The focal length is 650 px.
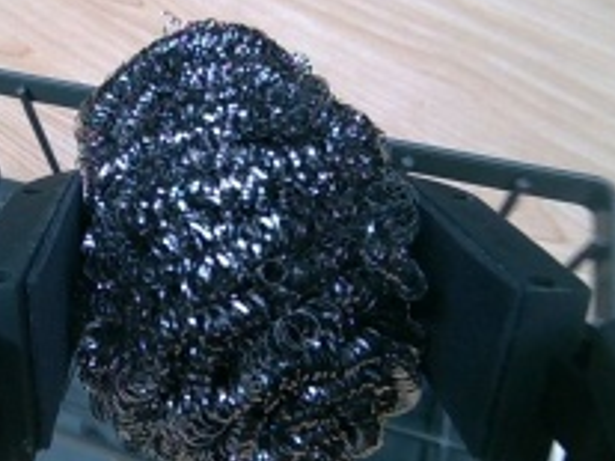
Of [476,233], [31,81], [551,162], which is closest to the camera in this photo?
[476,233]

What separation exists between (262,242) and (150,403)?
0.03m

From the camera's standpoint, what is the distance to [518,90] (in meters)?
0.31

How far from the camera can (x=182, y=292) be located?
0.08 metres

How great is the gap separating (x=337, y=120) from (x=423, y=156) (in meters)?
0.08

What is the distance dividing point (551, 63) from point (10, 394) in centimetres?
30.6

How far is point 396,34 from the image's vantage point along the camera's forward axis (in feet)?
1.07

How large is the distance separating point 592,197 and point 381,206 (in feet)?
0.31

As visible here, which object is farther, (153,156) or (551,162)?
(551,162)

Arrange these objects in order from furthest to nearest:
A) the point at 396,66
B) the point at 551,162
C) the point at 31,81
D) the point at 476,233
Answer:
1. the point at 396,66
2. the point at 551,162
3. the point at 31,81
4. the point at 476,233

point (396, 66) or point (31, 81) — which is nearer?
point (31, 81)

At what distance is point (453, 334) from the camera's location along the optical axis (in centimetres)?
8.9

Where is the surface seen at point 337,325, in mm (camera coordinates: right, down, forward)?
(3, 12, 81)

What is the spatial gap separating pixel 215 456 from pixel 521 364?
3.8cm

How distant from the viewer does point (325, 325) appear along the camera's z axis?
81 mm

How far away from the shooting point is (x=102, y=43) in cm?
31.4

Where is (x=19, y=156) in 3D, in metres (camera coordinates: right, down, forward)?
(-0.132, -0.034, 0.278)

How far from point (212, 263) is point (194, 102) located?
2.6cm

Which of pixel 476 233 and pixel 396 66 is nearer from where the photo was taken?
pixel 476 233

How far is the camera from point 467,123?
0.989ft

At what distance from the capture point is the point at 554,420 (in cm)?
8.0

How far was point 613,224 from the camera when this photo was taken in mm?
158

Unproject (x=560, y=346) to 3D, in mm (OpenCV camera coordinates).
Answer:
(28, 13, 79)
